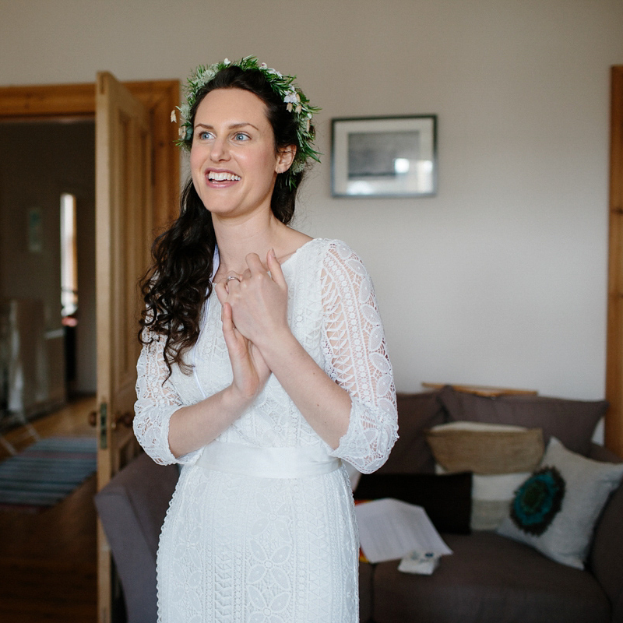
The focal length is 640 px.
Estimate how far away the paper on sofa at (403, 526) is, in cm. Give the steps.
Opposite edges: (361, 548), (450, 548)
Real size ≈ 33.4 cm
Size in the image = 450 − 361 = 89 px
Distance = focal length × real size ÷ size in the image = 640 × 33.4 ÷ 89 = 240.2 cm
